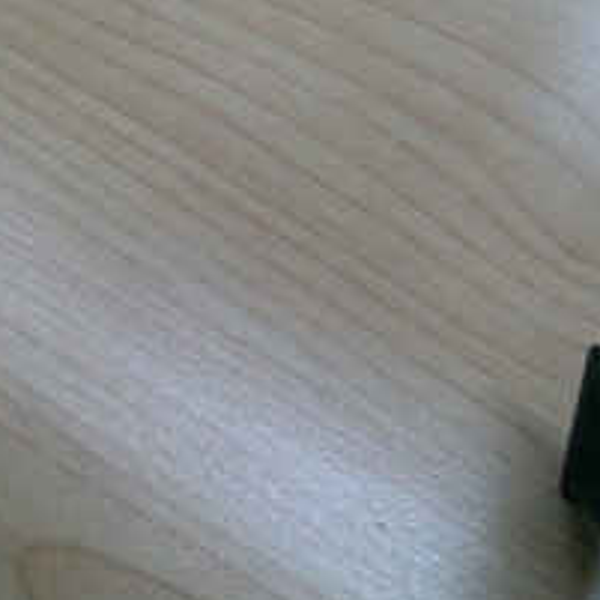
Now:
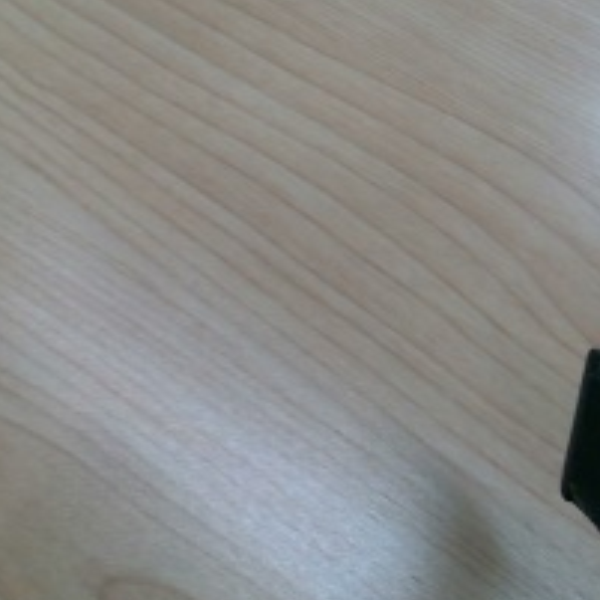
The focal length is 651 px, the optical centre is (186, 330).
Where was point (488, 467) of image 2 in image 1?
[457, 396]
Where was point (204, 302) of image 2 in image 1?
[133, 235]
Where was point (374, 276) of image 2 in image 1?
[324, 195]
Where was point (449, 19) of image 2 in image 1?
out of view
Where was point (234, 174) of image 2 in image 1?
[164, 95]
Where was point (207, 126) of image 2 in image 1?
[134, 46]
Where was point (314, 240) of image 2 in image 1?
[256, 160]
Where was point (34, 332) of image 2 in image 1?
out of view
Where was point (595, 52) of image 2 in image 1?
out of view
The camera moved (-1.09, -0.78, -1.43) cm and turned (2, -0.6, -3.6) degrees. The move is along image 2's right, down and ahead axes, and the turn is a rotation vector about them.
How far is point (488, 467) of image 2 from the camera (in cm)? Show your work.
In image 1: (457, 396)
Lens distortion: small
With the camera's turn undone = (457, 396) rotated by (-2, 0.6, 3.6) degrees = (461, 437)
Disparity in y = 437 - 467 = -30 px
Pixels from centre = 437 - 330 = 107 px
Depth = (focal length * move down - pixels from centre * move ahead) / disparity = (651 * (-0.78) - 107 * (-1.43)) / (-30) = (-507.78 - (-153.01)) / (-30) = -354.77 / (-30) = 11.8 cm
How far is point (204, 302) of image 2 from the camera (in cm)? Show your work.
In image 1: (133, 235)
Lens distortion: small
With the camera's turn undone = (133, 235) rotated by (-2, 0.6, 3.6) degrees = (145, 255)
Disparity in x = 145 - 204 = -59 px
Pixels from centre = 145 - 186 = -41 px
Depth = (focal length * move right - pixels from centre * move ahead) / disparity = (651 * (-1.09) - (-41) * (-1.43)) / (-59) = (-709.59 - 58.63) / (-59) = -768.22 / (-59) = 13.0 cm
